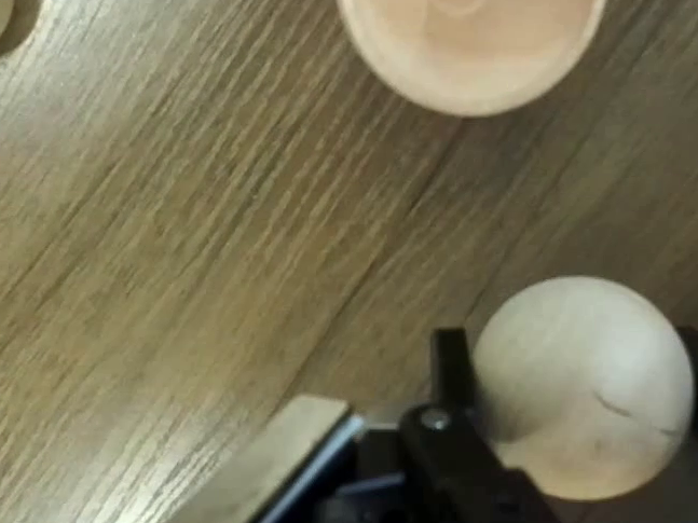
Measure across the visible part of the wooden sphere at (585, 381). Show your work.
Real span ≈ 4.2 cm
Edges: (566, 277), (607, 499)
Span in pixels = √((607 − 566)² + (499 − 277)²) = 226 px
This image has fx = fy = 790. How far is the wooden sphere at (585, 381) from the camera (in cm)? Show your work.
Distance = focal length × real span / span in pixels = 790 × 4.2 / 226 = 14.7 cm
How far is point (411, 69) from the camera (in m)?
0.139
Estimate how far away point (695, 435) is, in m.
0.149
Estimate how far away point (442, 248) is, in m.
0.212
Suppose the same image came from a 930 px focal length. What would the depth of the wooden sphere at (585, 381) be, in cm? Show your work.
Distance = focal length × real span / span in pixels = 930 × 4.2 / 226 = 17.3 cm
